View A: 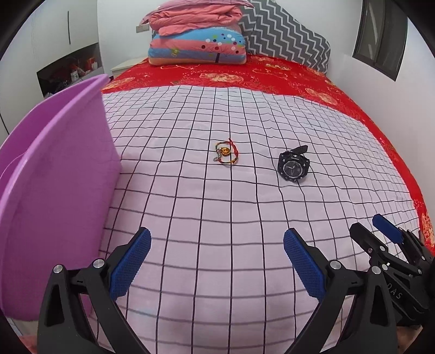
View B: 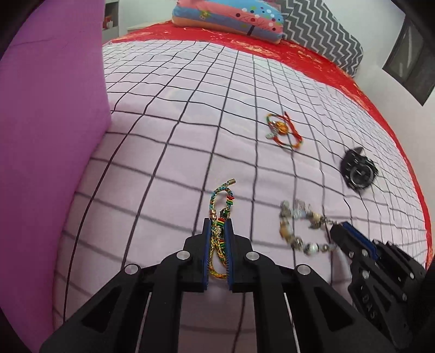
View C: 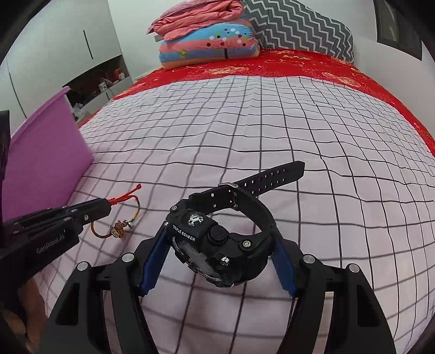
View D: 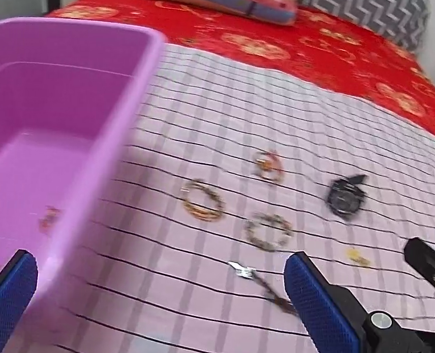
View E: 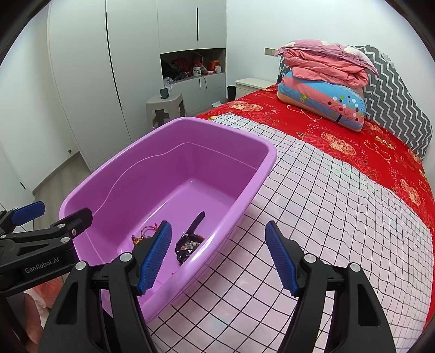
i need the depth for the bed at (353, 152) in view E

63.5 cm

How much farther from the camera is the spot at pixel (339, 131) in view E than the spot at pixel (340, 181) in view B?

58.4 cm

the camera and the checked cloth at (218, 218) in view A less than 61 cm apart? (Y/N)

Y

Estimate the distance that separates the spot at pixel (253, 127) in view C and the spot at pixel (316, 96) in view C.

26.4 cm

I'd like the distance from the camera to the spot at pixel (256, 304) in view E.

26.1 cm

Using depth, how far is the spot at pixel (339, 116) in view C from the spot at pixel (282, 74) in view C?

35.9 cm

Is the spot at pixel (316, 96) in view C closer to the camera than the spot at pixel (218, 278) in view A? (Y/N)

N

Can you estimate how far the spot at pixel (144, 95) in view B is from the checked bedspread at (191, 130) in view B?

9.8 cm

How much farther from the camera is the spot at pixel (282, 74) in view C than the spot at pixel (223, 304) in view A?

34.1 cm

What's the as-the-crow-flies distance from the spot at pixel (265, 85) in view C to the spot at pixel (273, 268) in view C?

47.9 cm

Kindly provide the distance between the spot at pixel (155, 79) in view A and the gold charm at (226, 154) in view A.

64.9 cm

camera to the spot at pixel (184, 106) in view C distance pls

38.5 cm

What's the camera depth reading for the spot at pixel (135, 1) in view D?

103.2 cm

